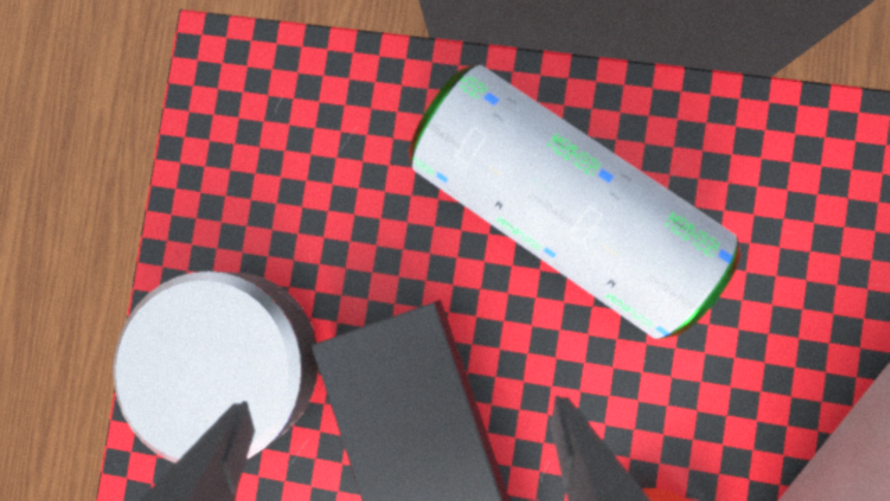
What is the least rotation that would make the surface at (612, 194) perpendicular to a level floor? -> About 74 deg.
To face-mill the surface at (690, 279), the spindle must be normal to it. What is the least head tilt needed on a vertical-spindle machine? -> About 6 deg.
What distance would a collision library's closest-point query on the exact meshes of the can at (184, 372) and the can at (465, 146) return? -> About 8.3 cm.
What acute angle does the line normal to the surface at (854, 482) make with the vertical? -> About 90 deg.
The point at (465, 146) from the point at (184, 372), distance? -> About 15.3 cm.
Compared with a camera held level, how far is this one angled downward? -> About 84 deg.
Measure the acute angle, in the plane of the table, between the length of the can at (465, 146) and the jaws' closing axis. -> About 36 deg.
